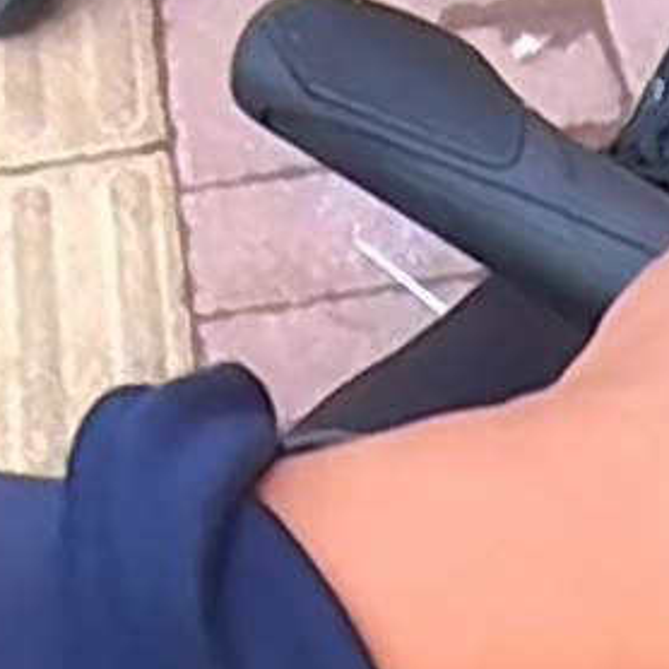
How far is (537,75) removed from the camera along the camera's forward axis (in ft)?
3.661

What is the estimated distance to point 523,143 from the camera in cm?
33.5

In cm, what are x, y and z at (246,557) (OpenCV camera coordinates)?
(-1.3, 3.2, 24.3)

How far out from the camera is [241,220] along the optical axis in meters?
1.077

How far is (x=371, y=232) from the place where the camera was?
106.3 cm

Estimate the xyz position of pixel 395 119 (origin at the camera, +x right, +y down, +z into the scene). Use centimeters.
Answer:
(1.3, -4.5, 34.2)

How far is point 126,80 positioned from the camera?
1.141 meters

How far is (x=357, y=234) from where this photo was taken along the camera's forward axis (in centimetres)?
106.1

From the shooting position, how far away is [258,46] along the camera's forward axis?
1.154ft

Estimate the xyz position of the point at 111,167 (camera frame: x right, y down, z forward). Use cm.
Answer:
(-14.8, -11.1, 110.4)

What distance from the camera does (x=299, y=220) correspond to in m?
1.075

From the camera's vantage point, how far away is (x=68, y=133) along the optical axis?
1.123 meters
